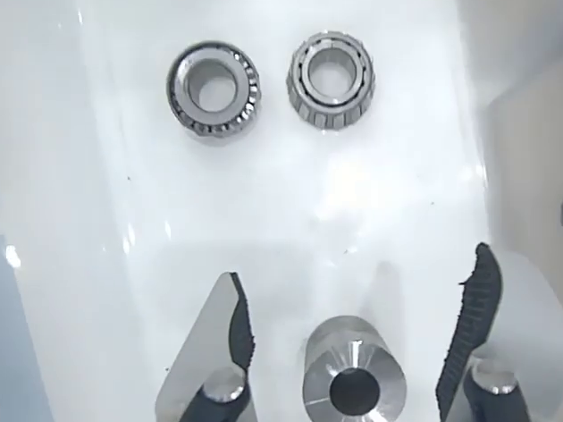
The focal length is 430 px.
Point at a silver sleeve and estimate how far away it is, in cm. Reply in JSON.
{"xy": [355, 390], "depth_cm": 15.2}
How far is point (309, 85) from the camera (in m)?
0.177
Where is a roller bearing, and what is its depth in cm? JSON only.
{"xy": [214, 90], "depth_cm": 18.5}
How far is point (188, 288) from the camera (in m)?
0.195
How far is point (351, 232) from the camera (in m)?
0.197
